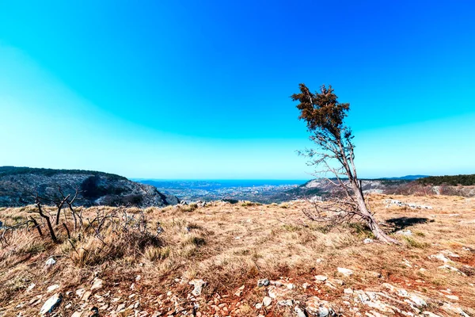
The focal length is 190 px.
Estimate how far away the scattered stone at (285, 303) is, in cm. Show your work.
Edge pixels: (277, 303), (293, 302)
Physical span ≈ 27.5 cm
Apparent span = √((293 - 277)² + (303 - 302)²) = 16 px
Depth = focal length · physical span / apparent span = 190 · 27.5 / 16 = 326.6 cm
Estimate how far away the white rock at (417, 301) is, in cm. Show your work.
Edge pixels: (411, 294), (423, 306)
Physical span ≈ 29.4 cm
Apparent span = √((423 - 411)² + (306 - 294)²) = 17 px
Depth = focal length · physical span / apparent span = 190 · 29.4 / 17 = 328.6 cm
